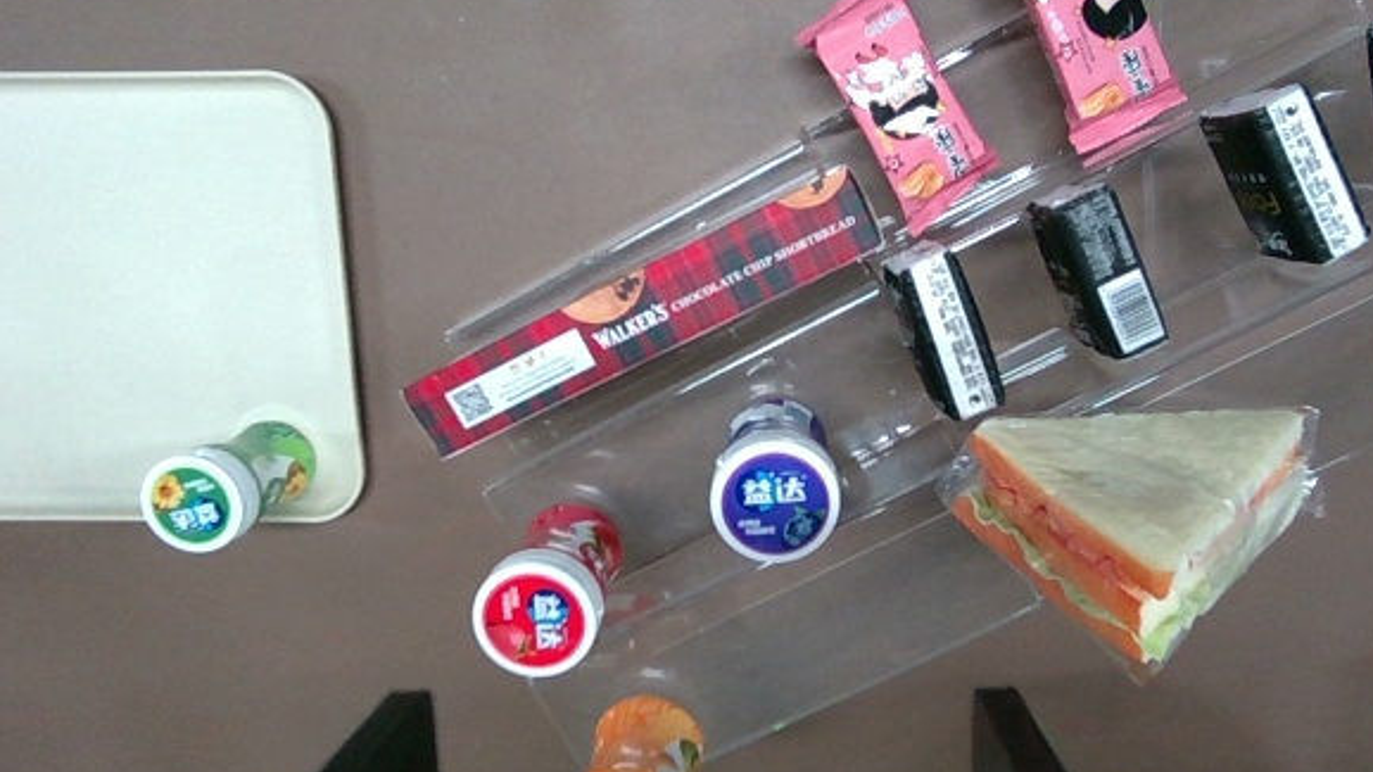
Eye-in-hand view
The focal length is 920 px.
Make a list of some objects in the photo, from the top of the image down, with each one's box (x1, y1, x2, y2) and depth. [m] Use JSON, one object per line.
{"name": "white tray", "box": [0, 71, 363, 523], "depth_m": 0.541}
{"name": "black snack package", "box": [1200, 83, 1368, 264], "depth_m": 0.378}
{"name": "red plaid cookie box", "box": [404, 166, 881, 456], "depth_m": 0.420}
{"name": "black snack package", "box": [1029, 183, 1166, 359], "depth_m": 0.386}
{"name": "black snack package", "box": [881, 242, 1005, 420], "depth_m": 0.397}
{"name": "wrapped sandwich", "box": [943, 409, 1316, 670], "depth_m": 0.311}

